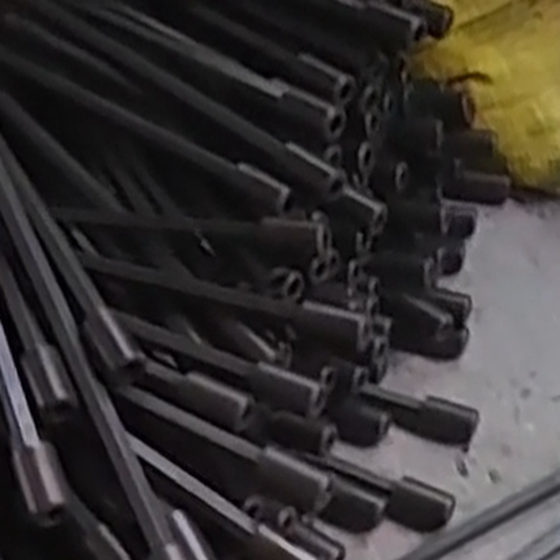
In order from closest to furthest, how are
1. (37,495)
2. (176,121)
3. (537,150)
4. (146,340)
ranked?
(37,495) → (146,340) → (176,121) → (537,150)

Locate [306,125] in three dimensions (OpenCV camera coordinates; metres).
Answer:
(0.012, -0.072, 0.502)

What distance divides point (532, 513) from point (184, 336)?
0.204 meters

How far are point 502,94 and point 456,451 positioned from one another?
9.49 inches

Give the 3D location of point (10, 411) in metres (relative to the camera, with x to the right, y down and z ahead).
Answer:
(-0.108, 0.053, 0.444)

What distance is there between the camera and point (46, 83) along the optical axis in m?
0.569

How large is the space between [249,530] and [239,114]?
199 millimetres

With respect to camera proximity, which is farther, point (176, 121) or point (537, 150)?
point (537, 150)

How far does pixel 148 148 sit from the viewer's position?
0.542 meters

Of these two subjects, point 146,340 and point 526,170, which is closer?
point 146,340

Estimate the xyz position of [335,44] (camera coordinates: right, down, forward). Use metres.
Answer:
(0.028, -0.118, 0.542)

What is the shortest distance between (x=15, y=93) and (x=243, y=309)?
18.9 cm

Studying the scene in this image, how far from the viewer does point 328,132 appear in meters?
0.505

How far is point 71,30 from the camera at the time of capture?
0.575 metres

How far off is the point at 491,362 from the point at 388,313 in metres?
0.069

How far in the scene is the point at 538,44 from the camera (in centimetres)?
69.0

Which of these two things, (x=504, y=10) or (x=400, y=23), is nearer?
(x=400, y=23)

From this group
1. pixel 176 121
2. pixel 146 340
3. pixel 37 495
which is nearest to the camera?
pixel 37 495

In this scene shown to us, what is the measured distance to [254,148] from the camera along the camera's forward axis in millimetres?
511

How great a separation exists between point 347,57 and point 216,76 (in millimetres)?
66

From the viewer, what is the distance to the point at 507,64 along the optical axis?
68.4 centimetres

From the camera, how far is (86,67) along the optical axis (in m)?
0.563

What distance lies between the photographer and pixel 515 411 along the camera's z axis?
1.925ft
